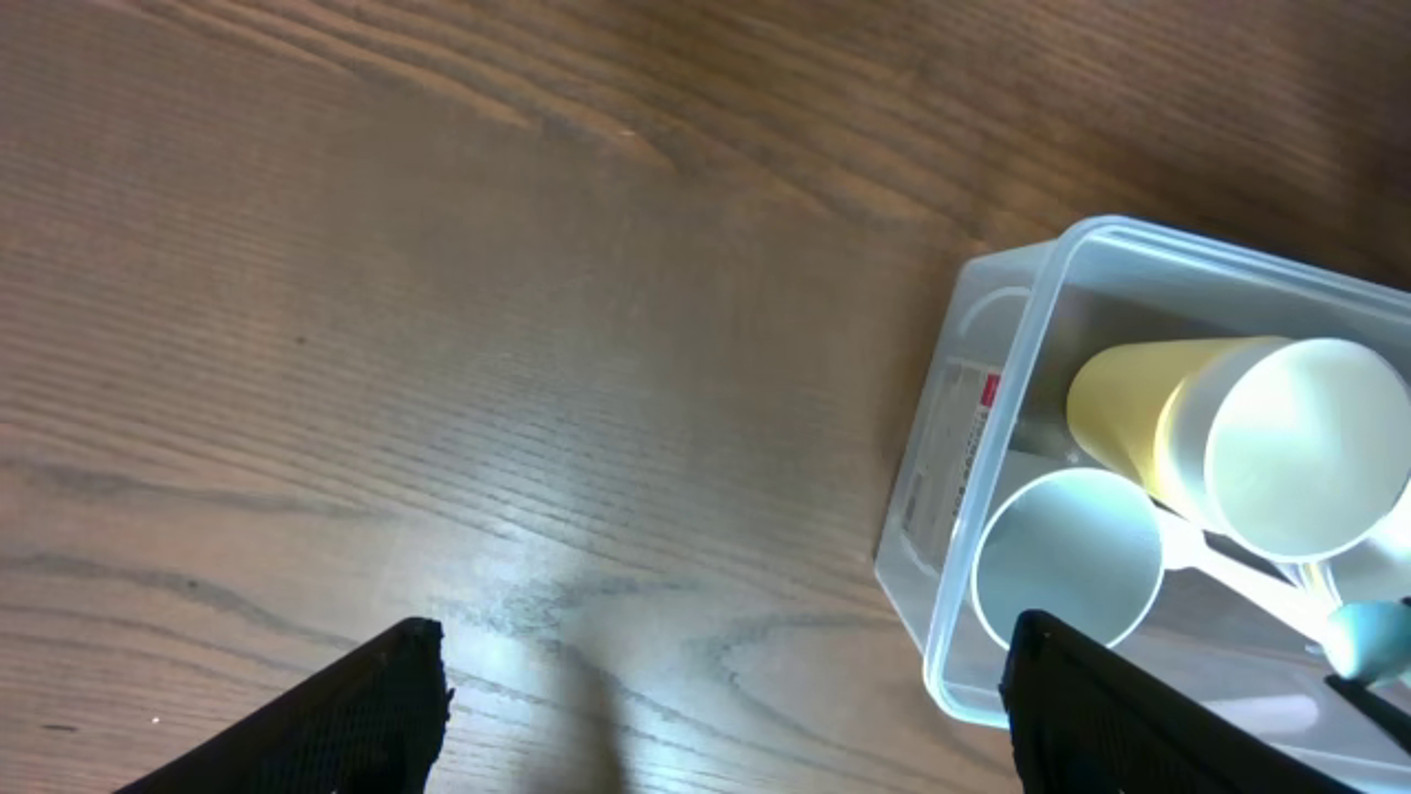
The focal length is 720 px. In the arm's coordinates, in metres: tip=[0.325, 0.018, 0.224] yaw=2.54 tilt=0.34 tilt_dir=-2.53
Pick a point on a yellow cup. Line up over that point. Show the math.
Yellow cup: pixel (1147, 409)
Going straight down, the gripper lands at: (646, 399)
Offset right in the picture: about 0.187 m
Offset up in the picture: about 0.006 m
Picture right, in the arm's axes = (cos(yaw), sin(yaw)) = (cos(2.54), sin(2.54)) = (-0.824, 0.566)
Picture up, in the arm's axes = (-sin(yaw), cos(yaw)) = (-0.566, -0.824)
Move = offset right * picture right + offset up * picture up = 0.187 * (-0.824, 0.566) + 0.006 * (-0.566, -0.824) = (-0.157, 0.101) m
New position = tip + move = (0.325, 0.018) + (-0.157, 0.101) = (0.168, 0.119) m
Length of the move = sqrt((-0.157)^2 + 0.101^2) = 0.187 m
Lined up before moving (within 0.02 m)? 0.187 >= 0.02, so no
